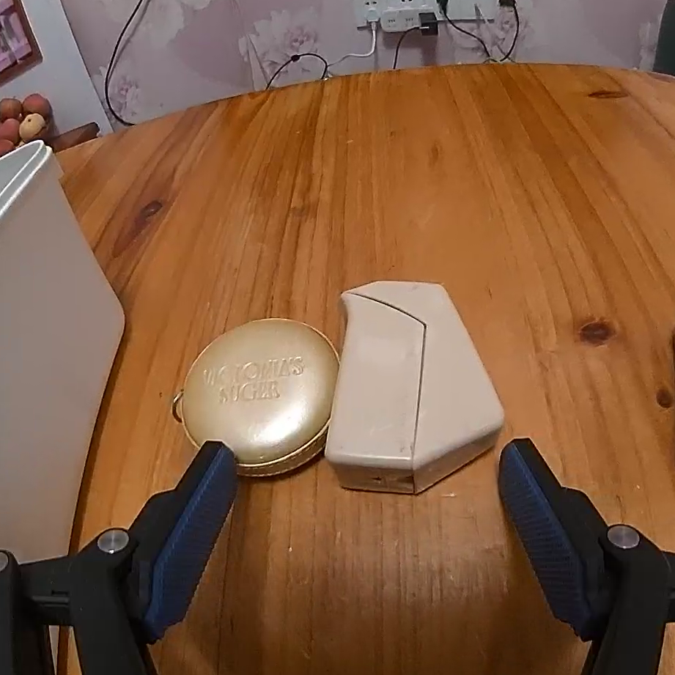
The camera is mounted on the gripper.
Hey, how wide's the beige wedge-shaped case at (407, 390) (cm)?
4.4 cm
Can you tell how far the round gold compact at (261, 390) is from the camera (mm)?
133 mm
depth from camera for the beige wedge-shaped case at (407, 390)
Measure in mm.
119 mm
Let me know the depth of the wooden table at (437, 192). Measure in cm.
21.3 cm
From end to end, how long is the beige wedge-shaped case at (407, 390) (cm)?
6.4 cm
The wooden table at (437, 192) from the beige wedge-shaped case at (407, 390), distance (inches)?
5.0 in
